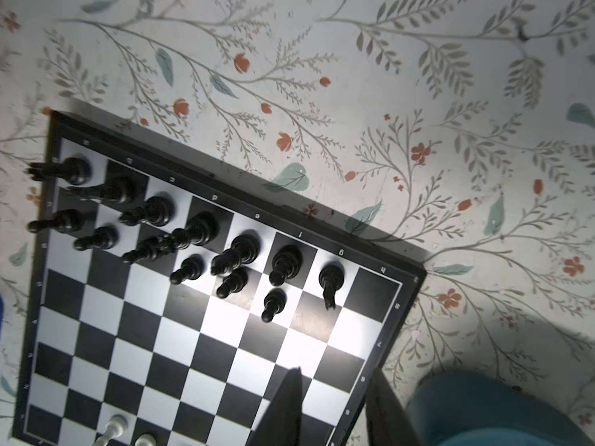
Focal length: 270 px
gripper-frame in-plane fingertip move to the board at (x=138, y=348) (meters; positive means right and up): [-0.157, -0.088]
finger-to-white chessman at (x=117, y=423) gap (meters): 0.248
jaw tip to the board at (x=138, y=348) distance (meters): 0.202
